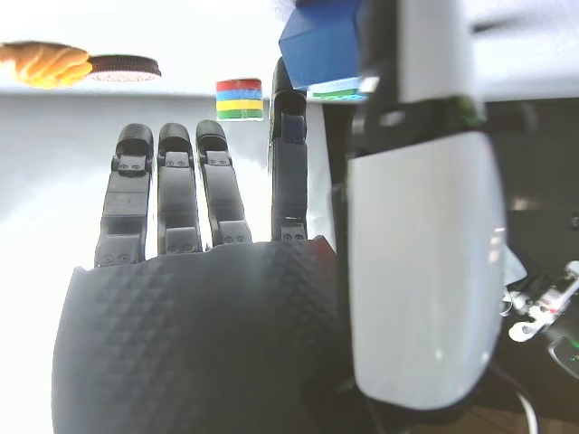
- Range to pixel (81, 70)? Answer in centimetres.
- 16.4cm
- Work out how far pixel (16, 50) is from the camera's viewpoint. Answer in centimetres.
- 13.9cm
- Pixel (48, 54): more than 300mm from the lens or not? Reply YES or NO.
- NO
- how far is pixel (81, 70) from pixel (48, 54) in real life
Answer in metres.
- 0.020m
